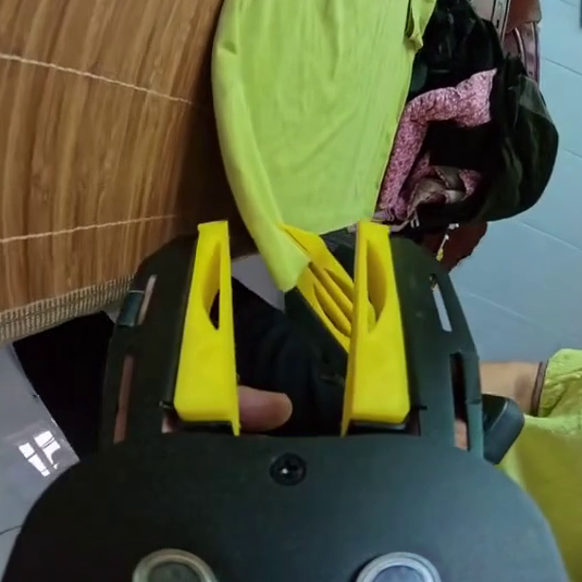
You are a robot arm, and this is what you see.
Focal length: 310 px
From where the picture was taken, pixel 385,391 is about 70 mm away.
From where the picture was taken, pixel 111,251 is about 147 mm away.
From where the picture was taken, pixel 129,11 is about 84 mm away.
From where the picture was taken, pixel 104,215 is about 133 mm away.
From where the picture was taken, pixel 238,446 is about 56 mm away.
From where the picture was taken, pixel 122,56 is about 95 mm away.
